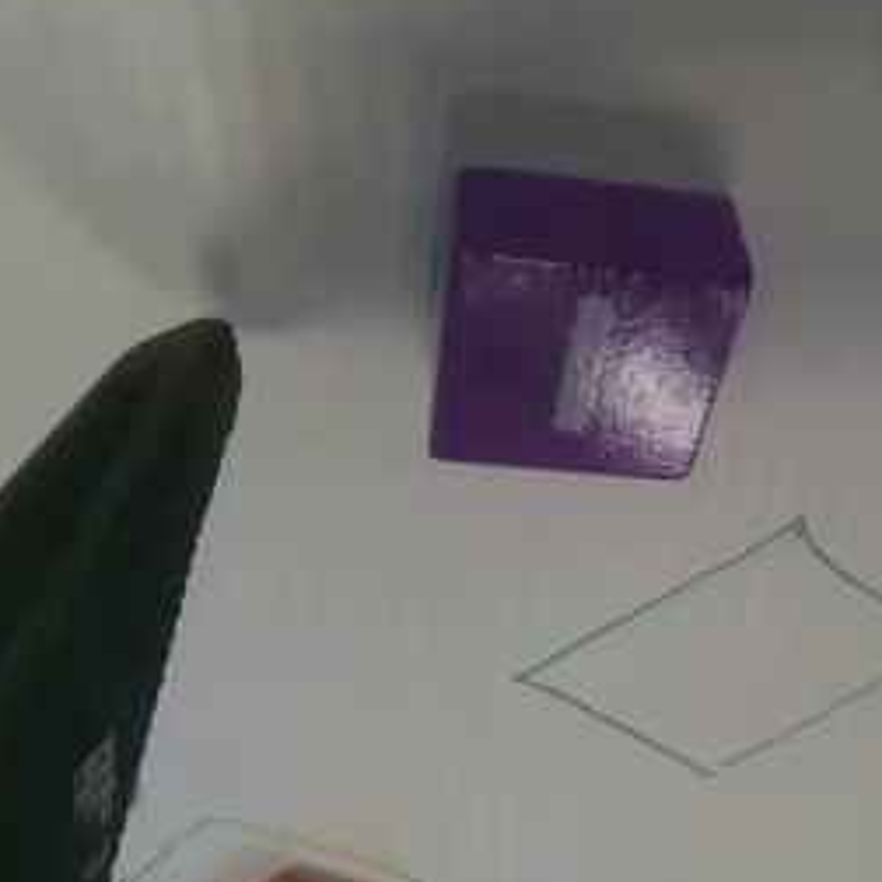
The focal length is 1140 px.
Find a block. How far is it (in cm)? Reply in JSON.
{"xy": [596, 271], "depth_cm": 11.0}
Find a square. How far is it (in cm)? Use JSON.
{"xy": [768, 642], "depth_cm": 17.6}
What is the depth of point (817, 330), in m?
0.136
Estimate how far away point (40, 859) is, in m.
0.079
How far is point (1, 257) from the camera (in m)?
0.125
